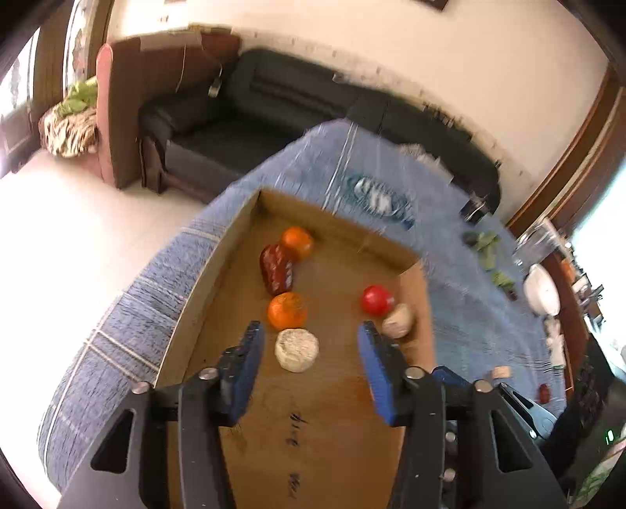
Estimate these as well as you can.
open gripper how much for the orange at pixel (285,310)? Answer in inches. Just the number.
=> 1.2
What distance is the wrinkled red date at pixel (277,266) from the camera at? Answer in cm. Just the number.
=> 19.9
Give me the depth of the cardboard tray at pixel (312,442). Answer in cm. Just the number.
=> 14.5
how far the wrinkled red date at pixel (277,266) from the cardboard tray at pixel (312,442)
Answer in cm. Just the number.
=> 14.6
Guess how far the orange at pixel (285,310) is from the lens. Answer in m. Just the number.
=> 0.177
